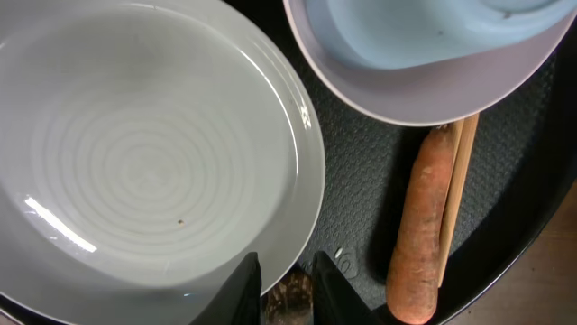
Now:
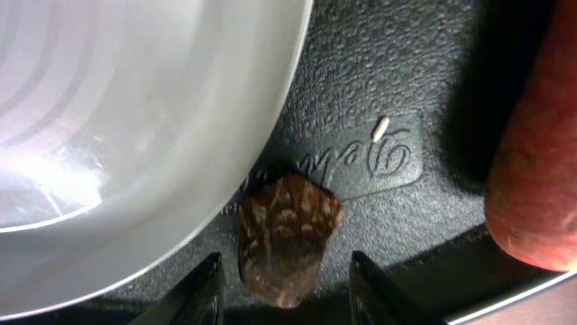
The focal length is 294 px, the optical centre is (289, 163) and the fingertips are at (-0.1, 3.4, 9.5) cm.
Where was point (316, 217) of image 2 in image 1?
[308, 292]
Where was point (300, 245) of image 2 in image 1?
[301, 305]
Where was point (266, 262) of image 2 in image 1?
[285, 312]
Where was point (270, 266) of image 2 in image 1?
[287, 315]
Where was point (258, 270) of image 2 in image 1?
[280, 317]
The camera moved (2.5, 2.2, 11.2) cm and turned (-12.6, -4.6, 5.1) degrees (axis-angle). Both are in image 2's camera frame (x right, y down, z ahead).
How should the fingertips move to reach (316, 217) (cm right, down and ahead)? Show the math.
Match in image 1: (308, 292)
Lens distortion: small
Without the rotation = (308, 292) rotated by (12.6, 4.6, -5.1) degrees = (338, 218)
Disparity in x = 338 - 316 = 22 px
Pixels from centre = 338 - 289 = 49 px
Depth = (focal length · move right - pixels from centre · move ahead) / disparity = (294 · 2.5 - 49 · 11.2) / 22 = (735 - 548.8) / 22 = 186.2 / 22 = 8.5 cm
Right of the camera = (x - centre x) · depth / focal length = (316 - 289) · 8.5 / 294 = 0.8 cm
Down from the camera = (y - centre y) · depth / focal length = (217 - 163) · 8.5 / 294 = 1.6 cm
From the fingertips = (right, down, depth) - fingertips = (0.8, 1.6, 8.5) - (-0.1, 3.4, 9.5) = (0.9, -1.8, -1.0) cm
Would closing now pinch that exact spot? no
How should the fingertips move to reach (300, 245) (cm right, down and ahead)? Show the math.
Match in image 1: (301, 305)
Lens distortion: small
Without the rotation = (301, 305) rotated by (12.6, 4.6, -5.1) degrees = (332, 230)
Disparity in x = 332 - 300 = 32 px
Pixels from centre = 332 - 289 = 43 px
Depth = (focal length · move right - pixels from centre · move ahead) / disparity = (294 · 2.5 - 43 · 11.2) / 32 = (735 - 481.6) / 32 = 253.4 / 32 = 7.9 cm
Right of the camera = (x - centre x) · depth / focal length = (300 - 289) · 7.9 / 294 = 0.3 cm
Down from the camera = (y - centre y) · depth / focal length = (245 - 163) · 7.9 / 294 = 2.2 cm
From the fingertips = (right, down, depth) - fingertips = (0.3, 2.2, 7.9) - (-0.1, 3.4, 9.5) = (0.4, -1.2, -1.6) cm
Would closing now pinch that exact spot? maybe
